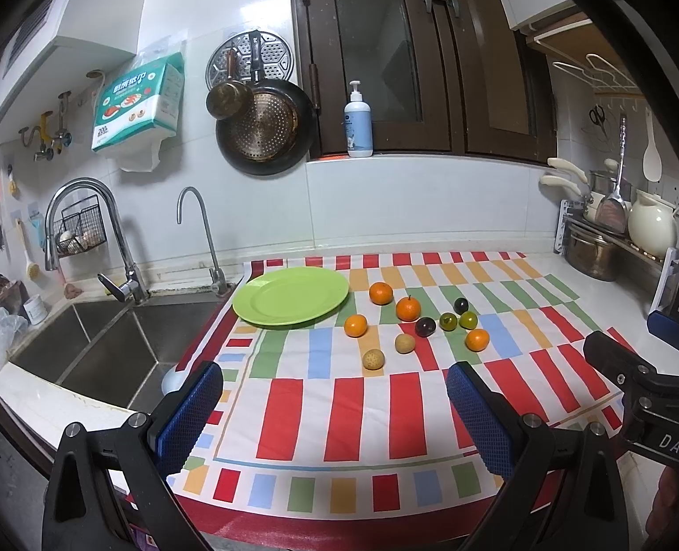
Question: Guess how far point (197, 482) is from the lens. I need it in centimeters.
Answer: Estimated at 18.0 centimeters.

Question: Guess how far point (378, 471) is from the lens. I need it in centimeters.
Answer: Estimated at 19.8 centimeters.

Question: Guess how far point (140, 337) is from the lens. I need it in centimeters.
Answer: Estimated at 58.6 centimeters.

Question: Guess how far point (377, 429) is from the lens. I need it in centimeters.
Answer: Estimated at 24.4 centimeters.

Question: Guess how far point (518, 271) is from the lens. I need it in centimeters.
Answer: Estimated at 53.9 centimeters.

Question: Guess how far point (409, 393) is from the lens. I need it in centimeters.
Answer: Estimated at 28.5 centimeters.

